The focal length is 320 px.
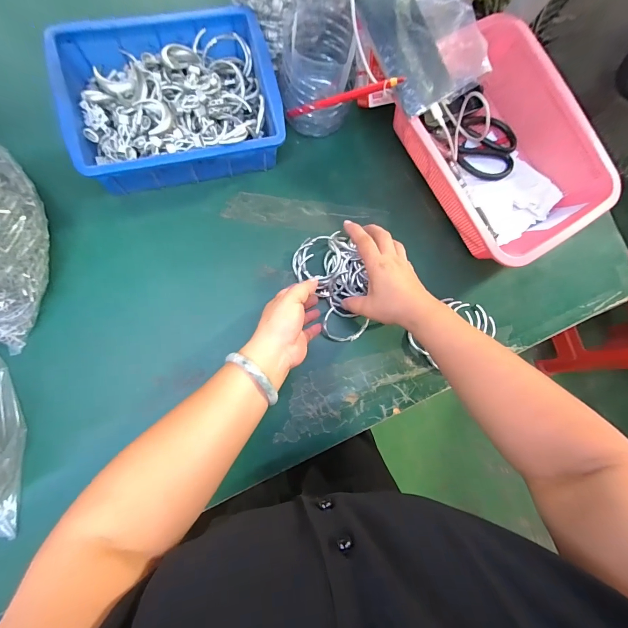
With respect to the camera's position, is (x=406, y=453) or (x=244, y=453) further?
(x=406, y=453)

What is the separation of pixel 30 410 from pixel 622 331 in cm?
167.0

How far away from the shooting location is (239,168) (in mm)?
450

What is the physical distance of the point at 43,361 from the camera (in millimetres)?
400

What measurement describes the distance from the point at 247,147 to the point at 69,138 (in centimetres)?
19.4

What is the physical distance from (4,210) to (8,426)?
0.818ft

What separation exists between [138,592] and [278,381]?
0.185 m

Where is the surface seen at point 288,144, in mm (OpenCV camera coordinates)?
(-37, -241, 478)

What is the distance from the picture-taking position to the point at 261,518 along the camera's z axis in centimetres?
20.6

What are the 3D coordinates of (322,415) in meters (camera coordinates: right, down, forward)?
(0.012, 0.140, 0.437)

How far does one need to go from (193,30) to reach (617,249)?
68.2 centimetres

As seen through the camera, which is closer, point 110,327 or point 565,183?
point 110,327

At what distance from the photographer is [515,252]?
17.23 inches

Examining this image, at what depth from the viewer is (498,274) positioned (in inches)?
19.19

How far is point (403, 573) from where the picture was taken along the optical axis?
0.581ft

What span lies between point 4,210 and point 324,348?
367mm

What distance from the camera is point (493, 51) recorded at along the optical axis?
484 mm

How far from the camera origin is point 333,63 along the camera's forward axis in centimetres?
44.4

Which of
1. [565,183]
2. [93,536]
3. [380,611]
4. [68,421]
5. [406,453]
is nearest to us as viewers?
[380,611]

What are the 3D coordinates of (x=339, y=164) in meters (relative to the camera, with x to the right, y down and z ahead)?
(0.037, -0.210, 0.473)

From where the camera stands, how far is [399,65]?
39.5 cm

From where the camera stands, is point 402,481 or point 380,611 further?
point 402,481

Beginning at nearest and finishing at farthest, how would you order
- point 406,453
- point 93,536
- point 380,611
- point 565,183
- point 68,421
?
point 380,611
point 93,536
point 68,421
point 565,183
point 406,453
